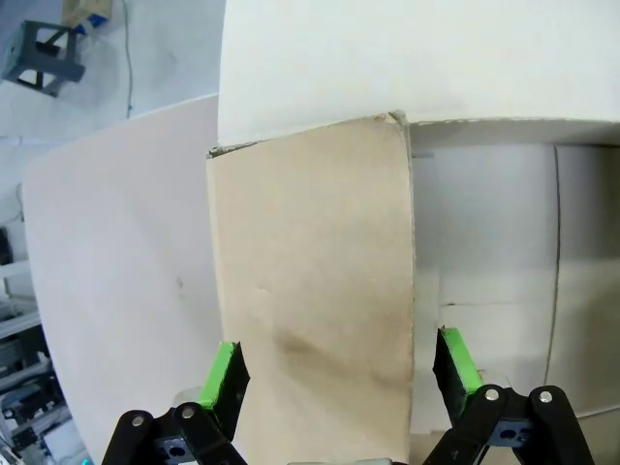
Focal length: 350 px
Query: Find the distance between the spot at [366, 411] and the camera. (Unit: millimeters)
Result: 165 millimeters
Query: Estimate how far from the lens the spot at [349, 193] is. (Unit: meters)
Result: 0.155 meters
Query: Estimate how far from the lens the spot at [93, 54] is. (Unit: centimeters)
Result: 131.7 centimeters
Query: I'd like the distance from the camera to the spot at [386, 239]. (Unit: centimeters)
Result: 15.1 centimeters
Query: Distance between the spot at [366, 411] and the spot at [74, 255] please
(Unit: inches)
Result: 15.4 inches
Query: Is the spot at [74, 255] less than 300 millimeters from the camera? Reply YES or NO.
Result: NO
